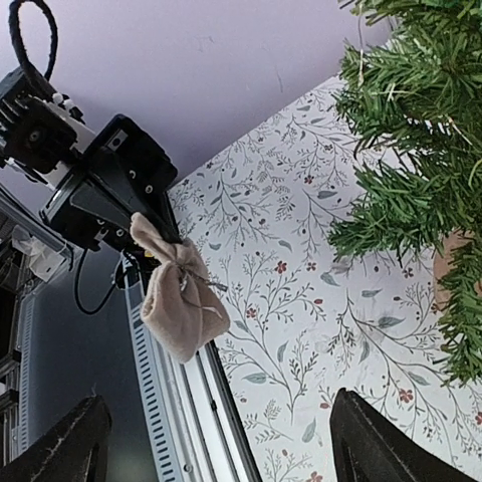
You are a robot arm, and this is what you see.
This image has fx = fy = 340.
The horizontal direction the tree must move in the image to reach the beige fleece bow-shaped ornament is left.
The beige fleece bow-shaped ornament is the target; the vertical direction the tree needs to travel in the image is down.
